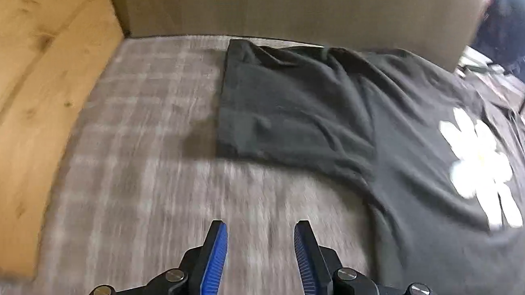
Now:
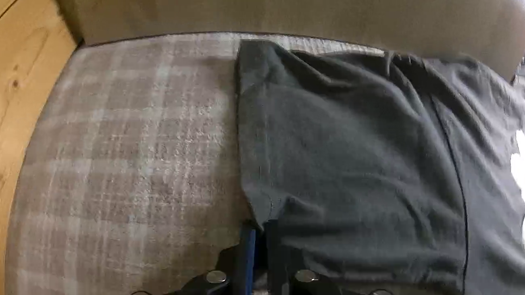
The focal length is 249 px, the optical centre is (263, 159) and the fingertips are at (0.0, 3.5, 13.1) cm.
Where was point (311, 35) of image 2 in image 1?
[277, 37]
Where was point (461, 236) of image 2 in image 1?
[368, 153]
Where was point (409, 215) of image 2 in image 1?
[323, 135]
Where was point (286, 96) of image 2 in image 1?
[253, 70]
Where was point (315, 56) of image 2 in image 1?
[275, 49]
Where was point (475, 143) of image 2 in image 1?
[395, 105]
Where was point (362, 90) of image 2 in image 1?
[299, 64]
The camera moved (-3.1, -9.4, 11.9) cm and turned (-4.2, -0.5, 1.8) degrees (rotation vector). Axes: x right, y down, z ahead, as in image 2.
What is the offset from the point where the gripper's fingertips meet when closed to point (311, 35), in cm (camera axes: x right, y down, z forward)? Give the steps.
In image 1: (277, 37)
Lens distortion: too large to triangulate
Estimated depth ≈ 23.2 cm
Right of the camera ≈ 5.0 cm
Down from the camera ≈ -12.9 cm
Offset = (right, down, depth) − fingertips = (5.0, -12.9, 23.2) − (0.0, 3.5, 13.1) = (5.0, -16.4, 10.1) cm
Between the fingers? no
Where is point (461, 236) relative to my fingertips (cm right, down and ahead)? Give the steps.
In image 1: (368, 153)
Lens distortion: too large to triangulate
Estimated depth ≈ 14.1 cm
Right of the camera ≈ 15.5 cm
Down from the camera ≈ 6.1 cm
Offset = (right, down, depth) − fingertips = (15.5, 6.1, 14.1) − (0.0, 3.5, 13.1) = (15.5, 2.6, 1.0) cm
Between the fingers? no
